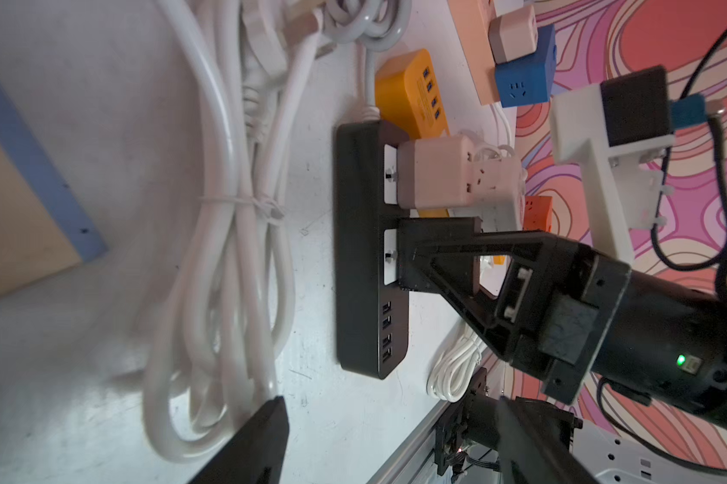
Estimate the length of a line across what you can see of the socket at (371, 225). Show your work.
Real span ≈ 15.6 cm
Opposite edges: (369, 121), (374, 377)
Span in pixels = √((374 − 369)² + (377 − 121)²) = 256 px
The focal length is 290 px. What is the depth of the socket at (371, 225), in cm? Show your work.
Depth = focal length × real span / span in pixels = 290 × 15.6 / 256 = 17.7 cm
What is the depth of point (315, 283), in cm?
18.3
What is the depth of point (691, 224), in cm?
51.7
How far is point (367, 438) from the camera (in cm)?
24.5
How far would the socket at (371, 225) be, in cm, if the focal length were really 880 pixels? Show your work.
Depth = focal length × real span / span in pixels = 880 × 15.6 / 256 = 53.6 cm
